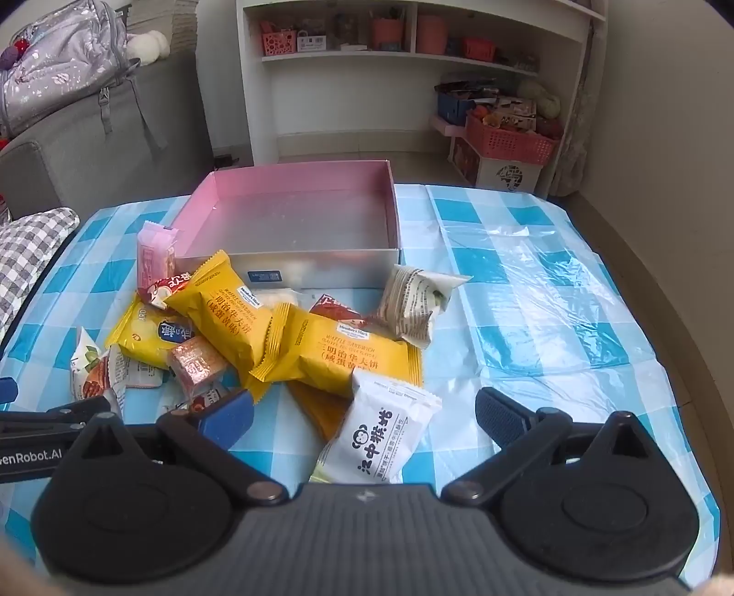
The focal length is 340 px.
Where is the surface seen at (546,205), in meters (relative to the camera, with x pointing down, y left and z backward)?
(-0.166, -0.281, -0.458)

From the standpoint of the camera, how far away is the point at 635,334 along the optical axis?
28.9cm

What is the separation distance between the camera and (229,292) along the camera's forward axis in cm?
24.1

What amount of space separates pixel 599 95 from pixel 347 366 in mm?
1141

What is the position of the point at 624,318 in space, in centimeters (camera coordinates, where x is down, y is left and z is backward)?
(0.7, -29.3, -30.5)

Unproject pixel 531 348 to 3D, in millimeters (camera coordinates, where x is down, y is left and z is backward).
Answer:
(33, -151, -281)

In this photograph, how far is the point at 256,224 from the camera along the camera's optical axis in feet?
1.310

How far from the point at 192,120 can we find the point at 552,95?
117.8 centimetres

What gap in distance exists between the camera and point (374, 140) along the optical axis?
125.7 cm

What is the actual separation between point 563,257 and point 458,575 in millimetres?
415

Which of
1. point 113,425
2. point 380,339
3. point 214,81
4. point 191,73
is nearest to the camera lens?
point 113,425

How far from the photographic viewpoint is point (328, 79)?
41.17 inches

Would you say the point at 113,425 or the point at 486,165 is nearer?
the point at 113,425

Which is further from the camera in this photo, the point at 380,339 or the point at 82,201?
the point at 82,201

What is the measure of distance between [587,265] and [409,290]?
26.7cm

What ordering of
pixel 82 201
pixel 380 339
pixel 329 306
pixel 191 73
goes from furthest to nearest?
pixel 191 73, pixel 82 201, pixel 329 306, pixel 380 339

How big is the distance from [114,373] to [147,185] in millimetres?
687

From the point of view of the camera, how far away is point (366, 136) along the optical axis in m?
1.241

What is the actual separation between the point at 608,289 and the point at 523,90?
0.929 meters

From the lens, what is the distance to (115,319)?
0.300 meters

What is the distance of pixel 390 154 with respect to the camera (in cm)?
127.6

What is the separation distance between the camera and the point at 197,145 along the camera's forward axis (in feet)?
3.183

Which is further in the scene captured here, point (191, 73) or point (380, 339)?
point (191, 73)
